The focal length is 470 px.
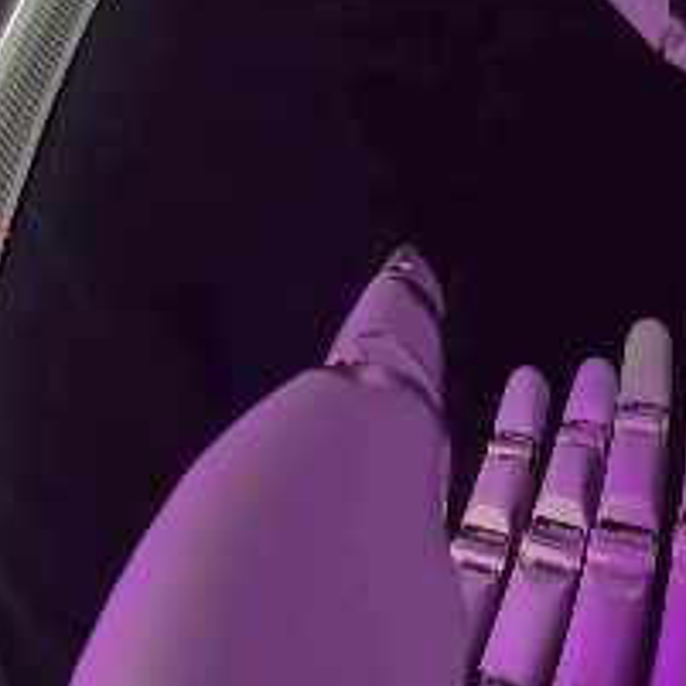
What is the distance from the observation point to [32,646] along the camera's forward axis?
716 mm

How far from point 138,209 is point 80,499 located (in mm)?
469

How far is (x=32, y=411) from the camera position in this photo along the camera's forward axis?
2.863 feet

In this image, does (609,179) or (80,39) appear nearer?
(609,179)

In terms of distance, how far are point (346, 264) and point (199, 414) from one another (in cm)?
29.3

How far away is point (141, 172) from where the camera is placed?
93.2 centimetres

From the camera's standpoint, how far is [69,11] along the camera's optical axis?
1.23 metres

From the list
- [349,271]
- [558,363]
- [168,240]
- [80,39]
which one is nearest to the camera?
[558,363]

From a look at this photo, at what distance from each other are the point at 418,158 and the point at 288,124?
25.7 centimetres

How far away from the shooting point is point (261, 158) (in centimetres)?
81.4

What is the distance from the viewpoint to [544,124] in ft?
2.12

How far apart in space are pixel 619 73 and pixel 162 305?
0.83 metres

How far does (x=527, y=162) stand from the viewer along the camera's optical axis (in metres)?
0.64

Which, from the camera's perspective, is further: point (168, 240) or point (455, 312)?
point (168, 240)

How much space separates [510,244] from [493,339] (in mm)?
116

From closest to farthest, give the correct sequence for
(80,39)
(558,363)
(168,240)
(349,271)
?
(558,363)
(349,271)
(168,240)
(80,39)

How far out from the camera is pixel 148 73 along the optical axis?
1041mm

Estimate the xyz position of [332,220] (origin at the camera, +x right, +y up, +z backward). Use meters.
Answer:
(-0.017, 0.154, -0.721)

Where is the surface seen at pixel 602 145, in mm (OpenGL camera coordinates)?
(375, 245, -604)

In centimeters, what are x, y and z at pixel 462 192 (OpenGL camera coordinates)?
(17.2, 17.9, -65.8)

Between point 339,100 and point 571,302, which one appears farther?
point 339,100

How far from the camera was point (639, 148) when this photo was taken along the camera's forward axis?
22.91 inches

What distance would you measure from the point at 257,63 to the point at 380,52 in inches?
10.41
